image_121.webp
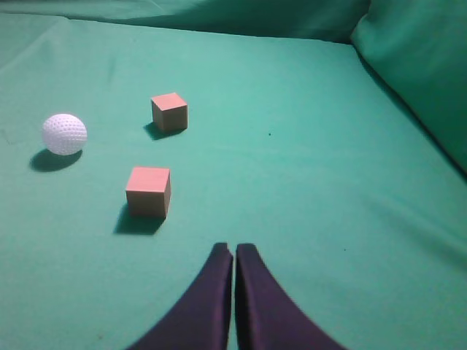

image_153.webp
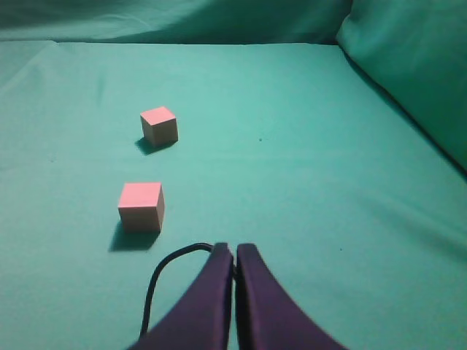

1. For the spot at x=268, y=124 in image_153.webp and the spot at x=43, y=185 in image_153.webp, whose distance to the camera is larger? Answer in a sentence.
That would be the spot at x=268, y=124 in image_153.webp.
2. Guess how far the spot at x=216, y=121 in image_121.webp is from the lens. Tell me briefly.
Around 40.7 cm.
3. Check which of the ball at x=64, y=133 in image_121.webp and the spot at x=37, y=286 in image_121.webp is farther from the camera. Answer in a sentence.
The ball at x=64, y=133 in image_121.webp sits farther back.
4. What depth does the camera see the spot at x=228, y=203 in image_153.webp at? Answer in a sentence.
It's 31.5 cm away.
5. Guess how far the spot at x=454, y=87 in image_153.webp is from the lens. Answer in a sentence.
It's about 36.8 cm away.
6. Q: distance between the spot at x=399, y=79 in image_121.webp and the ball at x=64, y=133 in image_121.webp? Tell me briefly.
Close to 41.2 cm.
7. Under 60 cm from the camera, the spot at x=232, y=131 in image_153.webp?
Yep.
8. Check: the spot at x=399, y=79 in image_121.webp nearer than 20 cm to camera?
Nope.
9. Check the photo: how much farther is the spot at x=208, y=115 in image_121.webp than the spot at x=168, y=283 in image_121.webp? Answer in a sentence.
The spot at x=208, y=115 in image_121.webp is farther by 17.5 cm.
